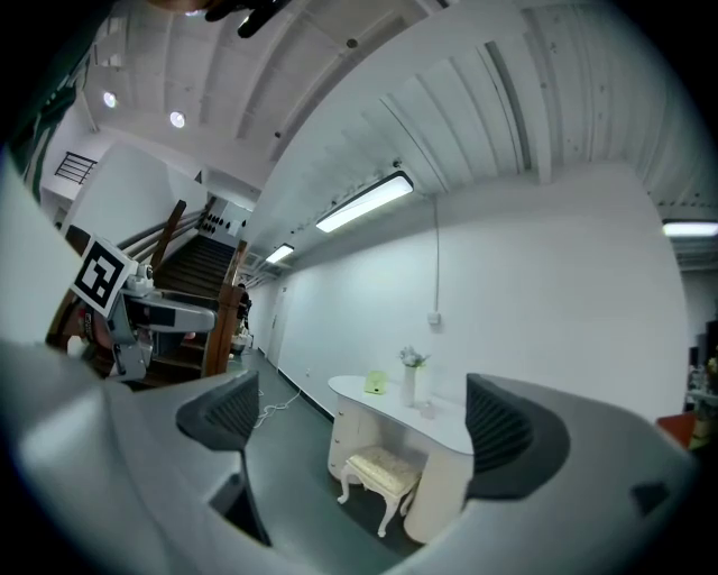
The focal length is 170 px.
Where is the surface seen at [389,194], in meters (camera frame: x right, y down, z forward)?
(0.247, -0.769, 1.276)

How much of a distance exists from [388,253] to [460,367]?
4.329 feet

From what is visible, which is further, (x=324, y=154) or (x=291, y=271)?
(x=291, y=271)

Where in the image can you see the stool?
(385, 472)

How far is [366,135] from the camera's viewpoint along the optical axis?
1100mm

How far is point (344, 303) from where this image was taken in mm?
2155

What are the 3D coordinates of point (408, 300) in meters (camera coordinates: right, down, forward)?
(0.449, 0.109, 1.507)

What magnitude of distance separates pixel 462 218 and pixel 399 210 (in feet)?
2.674

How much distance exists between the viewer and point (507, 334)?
874mm

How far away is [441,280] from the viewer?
1332mm

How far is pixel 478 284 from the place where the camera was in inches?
43.53

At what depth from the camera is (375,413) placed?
94.2 cm

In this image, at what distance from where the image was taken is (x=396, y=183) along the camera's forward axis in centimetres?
114.8

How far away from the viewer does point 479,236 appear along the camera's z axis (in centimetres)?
117.7

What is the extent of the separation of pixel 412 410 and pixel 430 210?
5.763 feet

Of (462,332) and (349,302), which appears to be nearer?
(462,332)

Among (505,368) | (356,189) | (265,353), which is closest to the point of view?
(505,368)

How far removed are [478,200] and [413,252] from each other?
2.576ft
